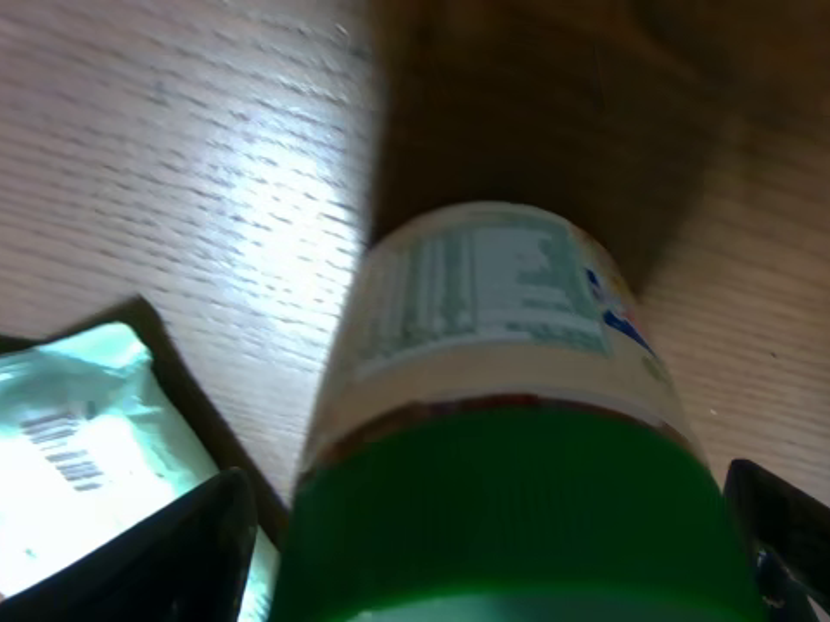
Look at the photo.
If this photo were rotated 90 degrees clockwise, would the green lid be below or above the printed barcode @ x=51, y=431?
Below
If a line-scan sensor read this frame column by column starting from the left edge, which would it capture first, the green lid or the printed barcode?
The printed barcode
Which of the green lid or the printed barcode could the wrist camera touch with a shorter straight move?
The green lid
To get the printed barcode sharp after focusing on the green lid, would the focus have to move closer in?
No
